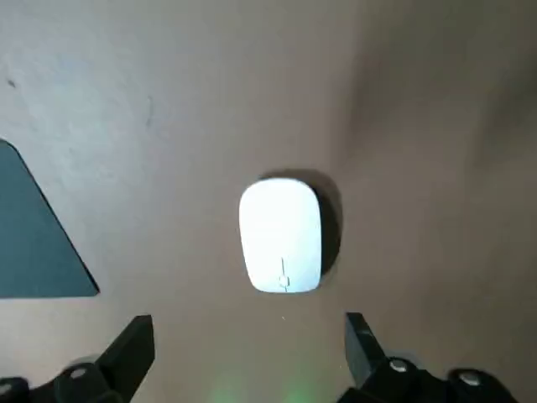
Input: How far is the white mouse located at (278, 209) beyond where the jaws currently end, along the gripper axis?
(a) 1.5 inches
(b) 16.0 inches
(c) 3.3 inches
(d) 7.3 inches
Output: (c)
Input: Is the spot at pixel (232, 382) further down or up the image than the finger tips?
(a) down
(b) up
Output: (a)
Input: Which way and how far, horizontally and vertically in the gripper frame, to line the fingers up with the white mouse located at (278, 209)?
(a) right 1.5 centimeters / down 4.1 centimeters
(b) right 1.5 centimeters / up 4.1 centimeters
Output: (b)
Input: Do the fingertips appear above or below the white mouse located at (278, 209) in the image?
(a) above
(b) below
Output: (b)
